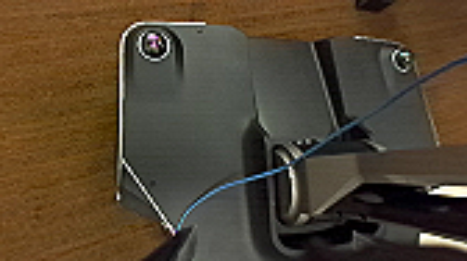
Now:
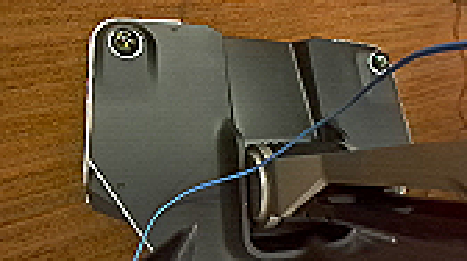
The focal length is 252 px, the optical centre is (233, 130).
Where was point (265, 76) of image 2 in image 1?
[287, 75]
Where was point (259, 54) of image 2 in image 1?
[281, 53]
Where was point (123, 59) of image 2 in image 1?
[152, 62]
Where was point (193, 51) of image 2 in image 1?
[218, 52]
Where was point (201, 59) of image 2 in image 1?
[226, 60]
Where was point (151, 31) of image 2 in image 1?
[178, 34]
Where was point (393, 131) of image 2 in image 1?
[418, 130]
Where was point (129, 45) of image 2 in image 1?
[157, 48]
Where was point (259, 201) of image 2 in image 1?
[289, 200]
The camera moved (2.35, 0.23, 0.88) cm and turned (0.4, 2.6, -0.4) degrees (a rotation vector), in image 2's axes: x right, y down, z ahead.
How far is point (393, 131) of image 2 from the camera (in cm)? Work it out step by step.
Same point in image 1: (418, 130)
Lens distortion: small
Without the rotation = (418, 130) rotated by (-0.4, -2.6, 0.4) degrees = (401, 133)
Parallax in x = 401 - 393 = 8 px, too small to triangulate
Depth by eye ≈ 56.9 cm
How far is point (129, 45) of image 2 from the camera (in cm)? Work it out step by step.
Same point in image 1: (157, 48)
Lens distortion: small
Without the rotation = (157, 48) rotated by (-0.4, -2.6, 0.4) degrees = (145, 48)
Parallax in x = 145 - 129 = 16 px
Pixels from centre = 145 - 233 = -88 px
Depth = (focal length · move right - pixels from centre · move ahead) / parallax = (252 · 2.35 - (-88) · 0.88) / 16 = (592.2 - (-77.44)) / 16 = 669.64 / 16 = 41.9 cm
